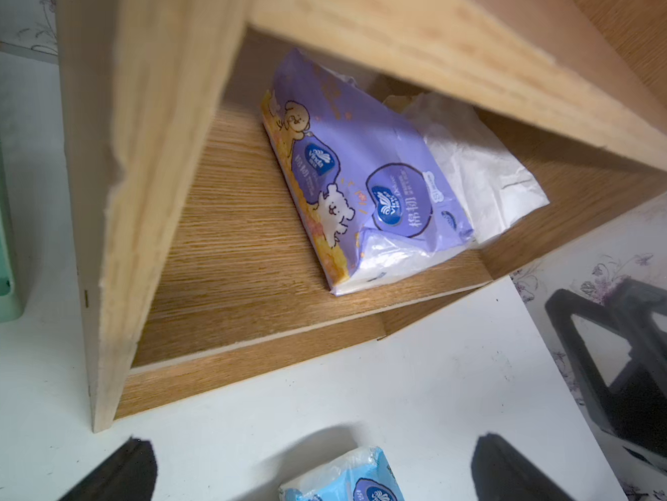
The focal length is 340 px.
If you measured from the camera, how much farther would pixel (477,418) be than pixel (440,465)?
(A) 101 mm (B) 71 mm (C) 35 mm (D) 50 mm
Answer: (B)
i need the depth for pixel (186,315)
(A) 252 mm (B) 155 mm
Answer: (B)
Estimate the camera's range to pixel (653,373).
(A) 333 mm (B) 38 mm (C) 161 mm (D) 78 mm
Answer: (C)
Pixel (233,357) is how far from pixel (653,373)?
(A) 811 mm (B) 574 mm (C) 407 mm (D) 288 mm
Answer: (D)
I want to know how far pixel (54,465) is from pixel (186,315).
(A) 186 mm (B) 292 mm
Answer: (A)
